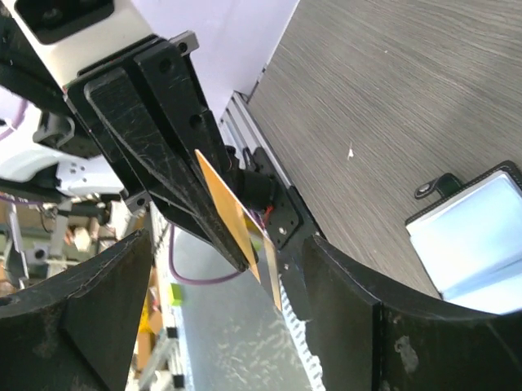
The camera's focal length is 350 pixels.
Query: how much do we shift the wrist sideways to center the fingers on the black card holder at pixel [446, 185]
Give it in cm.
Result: right: 19.7 cm
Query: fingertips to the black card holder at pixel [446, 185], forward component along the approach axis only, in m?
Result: ~0.130 m
